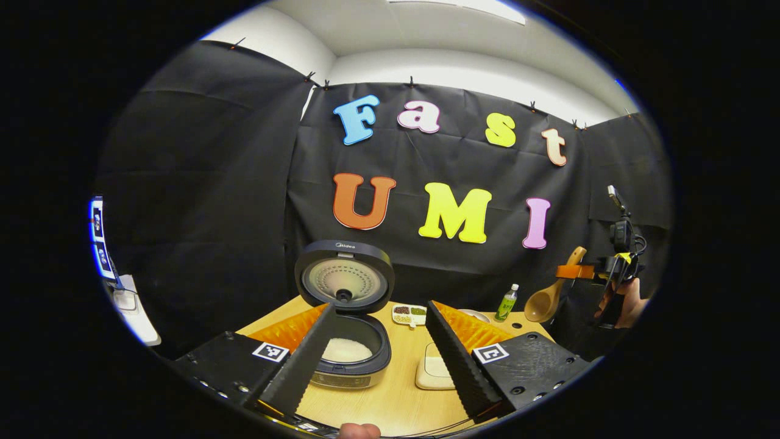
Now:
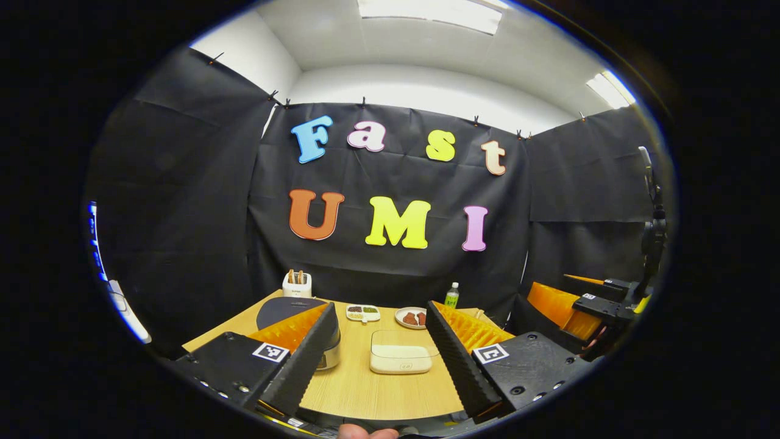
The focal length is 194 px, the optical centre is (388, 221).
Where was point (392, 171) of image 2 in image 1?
[449, 155]
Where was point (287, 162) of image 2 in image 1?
[330, 144]
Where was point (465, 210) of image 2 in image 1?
[528, 202]
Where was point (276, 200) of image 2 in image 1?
[319, 185]
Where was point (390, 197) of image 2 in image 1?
[448, 184]
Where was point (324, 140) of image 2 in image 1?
[371, 120]
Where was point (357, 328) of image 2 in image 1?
[404, 333]
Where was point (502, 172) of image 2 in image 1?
[563, 163]
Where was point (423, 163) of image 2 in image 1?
[482, 147]
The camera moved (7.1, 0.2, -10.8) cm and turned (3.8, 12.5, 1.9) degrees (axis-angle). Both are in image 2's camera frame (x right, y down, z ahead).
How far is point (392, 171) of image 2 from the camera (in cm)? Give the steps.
Match in image 1: (449, 155)
Lens distortion: too large to triangulate
Estimated depth ≈ 102.7 cm
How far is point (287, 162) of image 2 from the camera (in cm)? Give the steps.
Match in image 1: (330, 144)
Lens distortion: too large to triangulate
Estimated depth ≈ 96.1 cm
